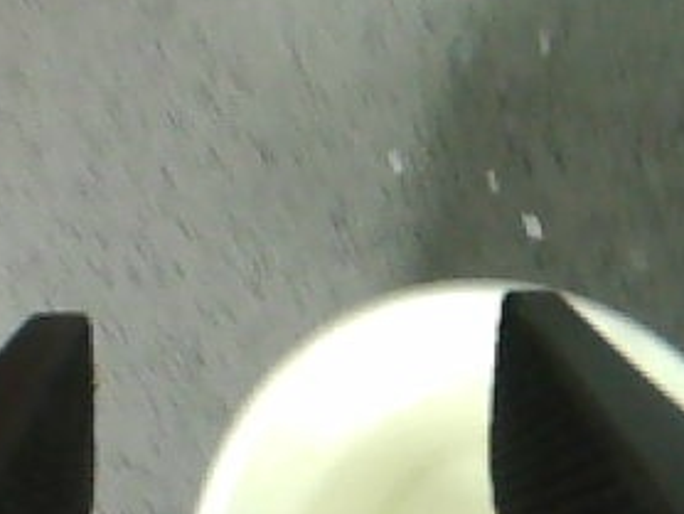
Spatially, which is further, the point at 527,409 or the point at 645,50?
the point at 645,50

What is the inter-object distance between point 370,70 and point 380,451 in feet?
0.380

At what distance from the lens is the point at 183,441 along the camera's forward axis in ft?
1.023

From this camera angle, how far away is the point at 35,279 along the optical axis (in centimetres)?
32.5

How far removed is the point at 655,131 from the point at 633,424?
0.235 m

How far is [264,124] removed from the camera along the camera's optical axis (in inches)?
12.96

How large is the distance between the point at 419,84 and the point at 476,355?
12.6cm

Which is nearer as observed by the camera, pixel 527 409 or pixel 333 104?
pixel 527 409

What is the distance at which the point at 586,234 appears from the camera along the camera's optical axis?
31.4 cm

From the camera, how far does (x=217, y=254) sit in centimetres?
32.2

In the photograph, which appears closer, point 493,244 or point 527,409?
point 527,409

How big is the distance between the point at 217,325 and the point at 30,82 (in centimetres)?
9.0

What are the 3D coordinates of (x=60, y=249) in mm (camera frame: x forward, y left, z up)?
(327, 75, 2)

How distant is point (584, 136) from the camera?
1.050ft

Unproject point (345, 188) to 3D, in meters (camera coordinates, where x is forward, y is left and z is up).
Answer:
(0.323, -0.001, 0.018)

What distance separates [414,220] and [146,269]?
0.072 m

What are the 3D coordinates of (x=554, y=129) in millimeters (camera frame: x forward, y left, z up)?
(322, -56, 34)

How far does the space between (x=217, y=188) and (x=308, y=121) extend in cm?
3.0

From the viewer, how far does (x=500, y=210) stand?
319 mm

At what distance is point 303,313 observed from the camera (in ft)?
1.038

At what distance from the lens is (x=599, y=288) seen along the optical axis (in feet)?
1.020
